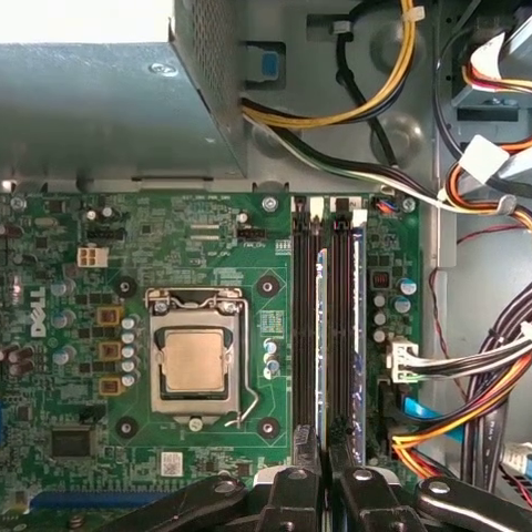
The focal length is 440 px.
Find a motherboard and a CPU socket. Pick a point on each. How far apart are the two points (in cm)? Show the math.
Motherboard: at (152, 344), depth ≈ 22.6 cm
CPU socket: at (198, 324), depth ≈ 22.8 cm
Gap across the image ≈ 2.6 cm
Depth gap = 22.8 - 22.6 = 0.2 cm
Total distance = sqrt(gap across the image^2 + depth gap^2) = sqrt(2.6^2 + 0.2^2) = 2.6 cm
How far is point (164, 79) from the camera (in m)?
0.108
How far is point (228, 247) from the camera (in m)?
0.232
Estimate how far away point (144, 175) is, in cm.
23.1
